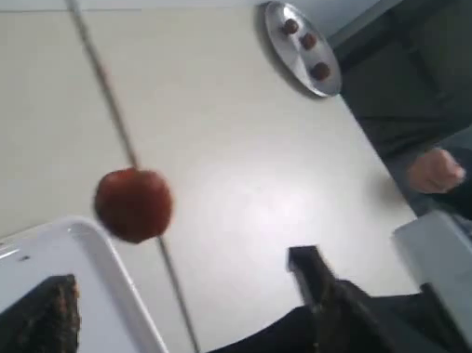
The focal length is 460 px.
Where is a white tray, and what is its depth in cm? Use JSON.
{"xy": [16, 266], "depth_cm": 35.2}
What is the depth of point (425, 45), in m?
3.125
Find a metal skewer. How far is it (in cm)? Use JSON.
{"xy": [103, 79], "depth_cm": 49.2}
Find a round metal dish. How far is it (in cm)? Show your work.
Pixel: (299, 46)
Opposite edges: (265, 5), (339, 93)
Size in pixels = sqrt((339 - 265)^2 + (93 - 5)^2) = 115 px
Real size: about 20.5 cm
Distance from the camera = focal length * real size / size in pixels = 460 * 20.5 / 115 = 82.0 cm
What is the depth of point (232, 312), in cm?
47.3
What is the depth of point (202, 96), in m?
0.592
